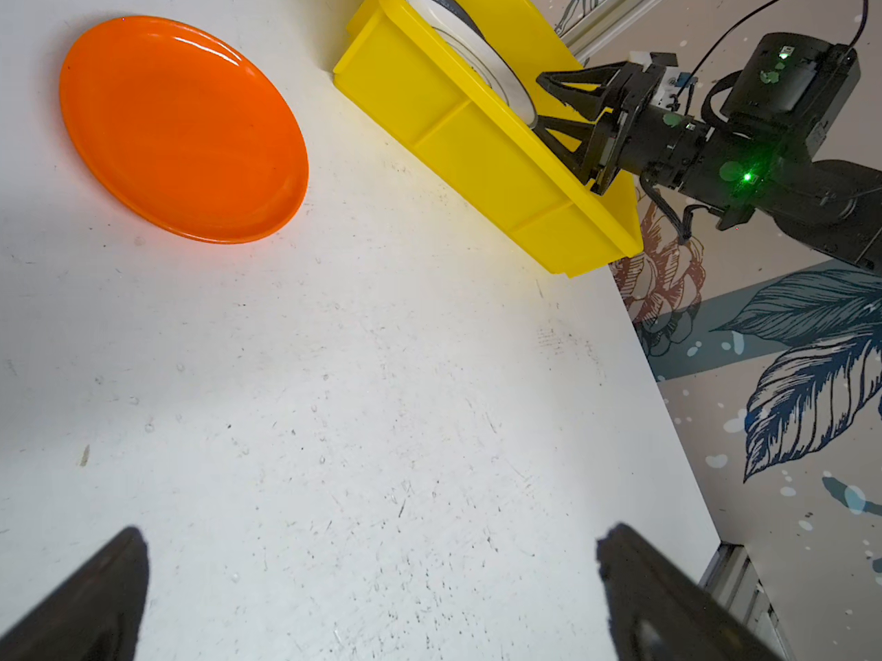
Question: In which lateral direction, left or right, does the yellow plastic bin seen at (400, 74) sit relative to the gripper?
Answer: I'm going with right.

Question: To line the hand up with the orange plate seen at (185, 134), how far left or right, and how far up or down? A rough figure will do.
Answer: Move 5 inches to the left and 1 inch up.

Question: how far forward must the claw go to be level with the yellow plastic bin seen at (400, 74)
A rough figure will do.
Answer: 14 inches or so.

